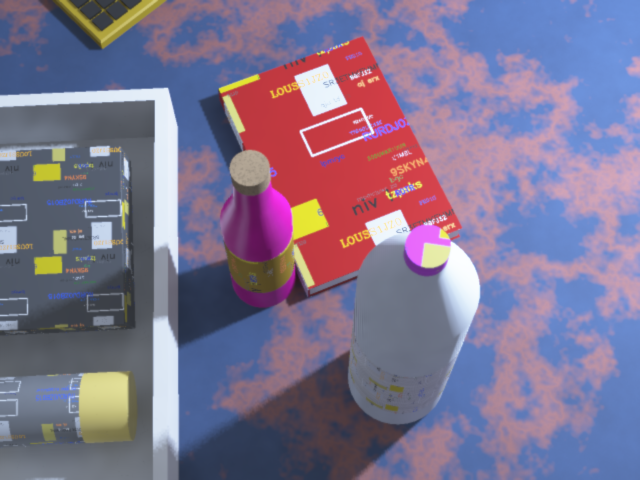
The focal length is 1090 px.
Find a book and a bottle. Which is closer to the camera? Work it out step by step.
Book: pixel (337, 159), depth ≈ 105.5 cm
Bottle: pixel (258, 233), depth ≈ 87.6 cm
Comparison: 87.6 < 105.5
Closer: bottle
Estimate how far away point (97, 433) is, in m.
0.93
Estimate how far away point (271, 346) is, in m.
1.00
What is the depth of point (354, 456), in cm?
96.6
